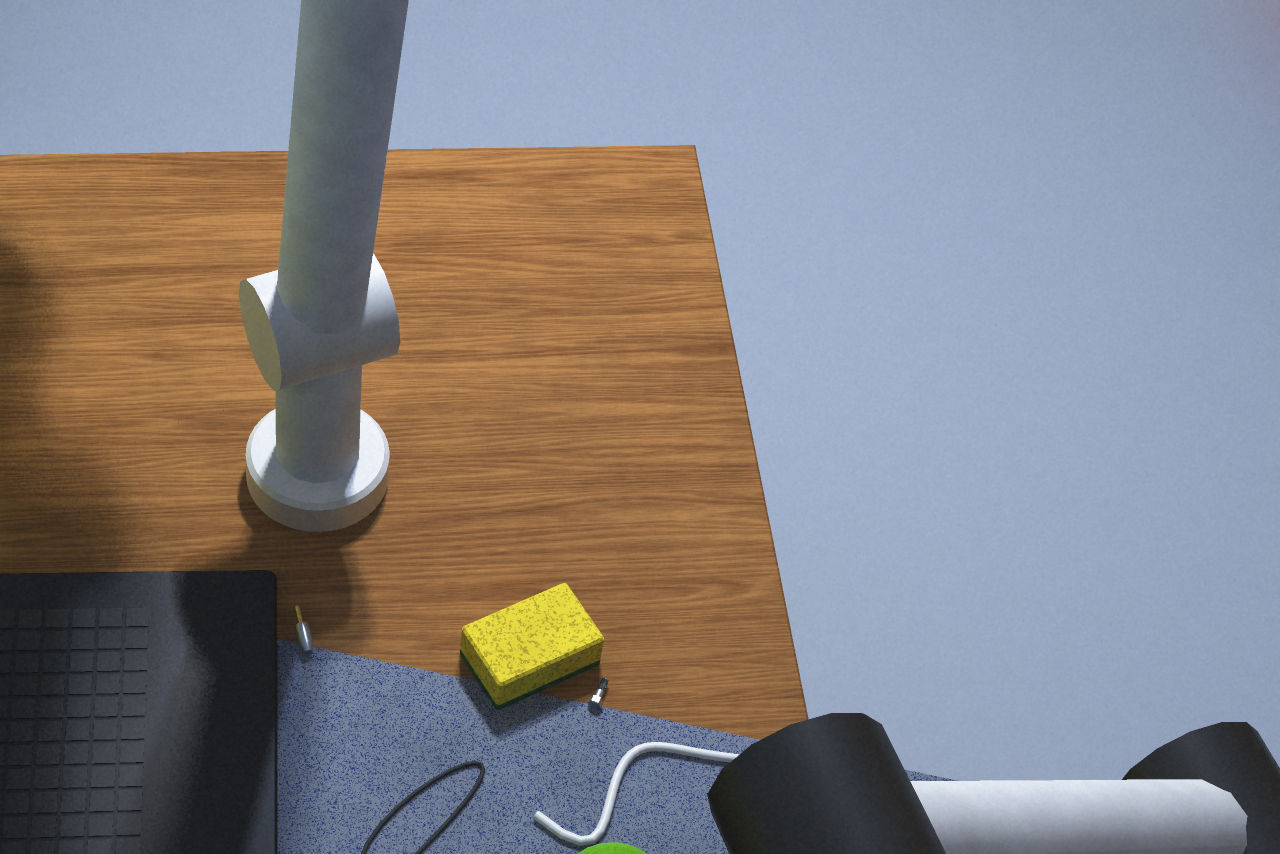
Q: What's the camera depth reading for pixel (264, 243), in cm? Tell me briefly.
A: Its depth is about 205 cm.
Q: Say which is more distant from the camera: the plug at (303, 634) or pixel (248, 162). Tell me briefly.
A: Pixel (248, 162).
Q: Camera-to-sponge at (531, 646) range, in cm? Tell me briefly.
A: Roughly 178 cm.
Q: Distance of the bolt at (598, 695) from the lens, in cm? Tell me briefly.
A: 180 cm, roughly.
Q: How far back from the lens is pixel (1168, 728), in cm? Tell me briefly.
A: 258 cm, roughly.
Q: Tell me the distance from the camera to pixel (415, 337). Measure in cm. Tell me briefly.
A: Around 200 cm.
Q: Which is farther out, pixel (260, 269) or pixel (1036, 193)? Tell me briefly.
A: Pixel (1036, 193) sits farther back.
Q: Estimate the camera's range to pixel (1222, 852). Measure in cm. Tell me briefly.
A: It's roughly 139 cm from the lens.
